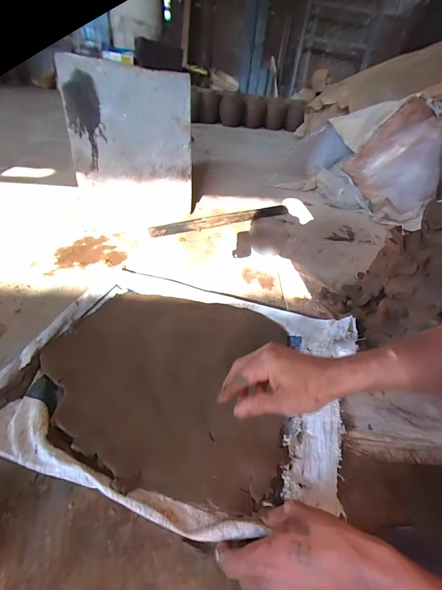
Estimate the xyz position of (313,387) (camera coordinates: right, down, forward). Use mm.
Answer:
(105, 105, 333)

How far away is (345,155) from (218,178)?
73.5 centimetres

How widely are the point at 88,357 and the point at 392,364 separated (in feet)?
1.487

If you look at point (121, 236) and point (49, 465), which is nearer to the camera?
point (49, 465)

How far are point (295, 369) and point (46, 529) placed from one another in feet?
1.081

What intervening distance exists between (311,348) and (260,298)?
19.9 cm

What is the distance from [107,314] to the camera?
0.596m

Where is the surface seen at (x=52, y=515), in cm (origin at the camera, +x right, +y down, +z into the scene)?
(-19.3, 25.2, 33.5)

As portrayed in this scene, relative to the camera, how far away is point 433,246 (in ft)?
1.577

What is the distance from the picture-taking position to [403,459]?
43.9 cm

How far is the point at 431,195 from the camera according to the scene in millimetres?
1287

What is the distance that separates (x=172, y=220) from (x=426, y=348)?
2.950 feet

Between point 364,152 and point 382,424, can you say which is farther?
point 364,152

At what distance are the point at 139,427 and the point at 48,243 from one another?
1012 mm

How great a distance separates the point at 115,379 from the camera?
477 millimetres

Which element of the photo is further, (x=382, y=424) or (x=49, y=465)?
(x=382, y=424)

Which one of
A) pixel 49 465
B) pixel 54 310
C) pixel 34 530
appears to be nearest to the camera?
pixel 34 530

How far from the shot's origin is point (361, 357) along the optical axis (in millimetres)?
345

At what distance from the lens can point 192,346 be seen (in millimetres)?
556

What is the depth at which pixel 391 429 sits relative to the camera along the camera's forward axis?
47.0 cm

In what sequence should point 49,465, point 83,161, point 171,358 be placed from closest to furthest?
point 49,465 → point 171,358 → point 83,161

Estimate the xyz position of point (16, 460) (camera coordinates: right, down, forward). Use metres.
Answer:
(-0.255, 0.207, 0.366)

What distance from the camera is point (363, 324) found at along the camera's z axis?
2.024 ft
